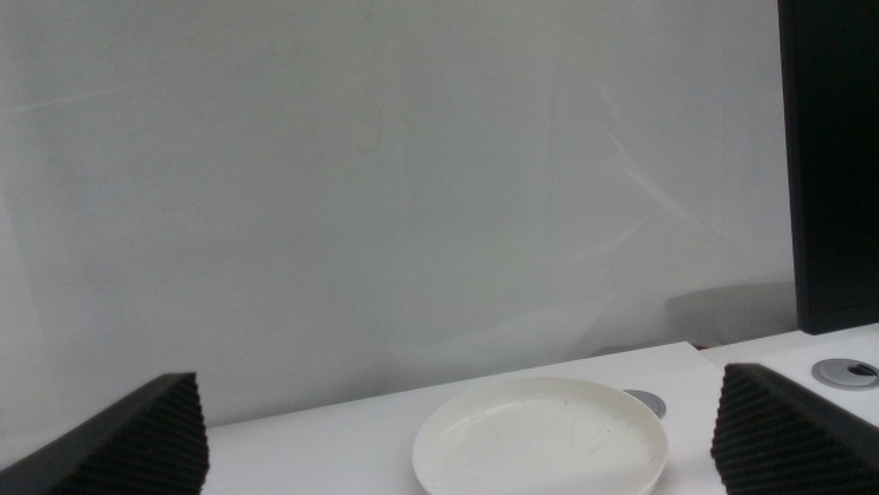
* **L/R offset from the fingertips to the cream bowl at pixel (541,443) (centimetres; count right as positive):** 7.5
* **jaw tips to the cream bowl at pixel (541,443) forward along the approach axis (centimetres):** 30.7
